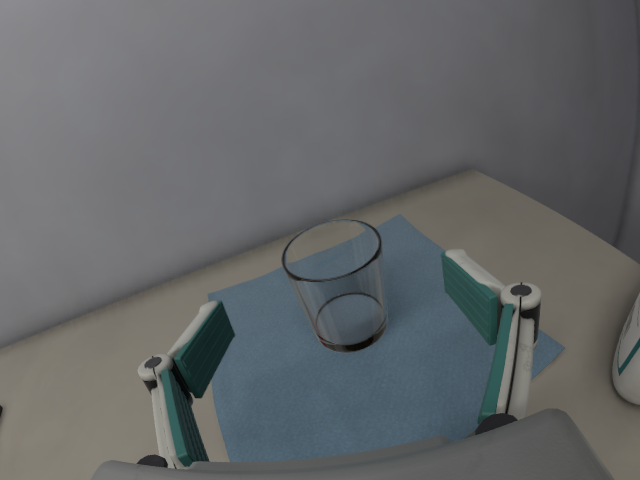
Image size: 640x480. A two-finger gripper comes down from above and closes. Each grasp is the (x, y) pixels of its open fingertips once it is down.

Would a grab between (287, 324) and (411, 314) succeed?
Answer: No

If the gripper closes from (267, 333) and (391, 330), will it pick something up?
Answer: No

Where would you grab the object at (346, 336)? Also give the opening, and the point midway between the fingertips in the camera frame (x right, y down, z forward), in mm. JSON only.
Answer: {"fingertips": [[286, 289], [390, 261]], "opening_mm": 90, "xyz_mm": [15, 30, 266]}

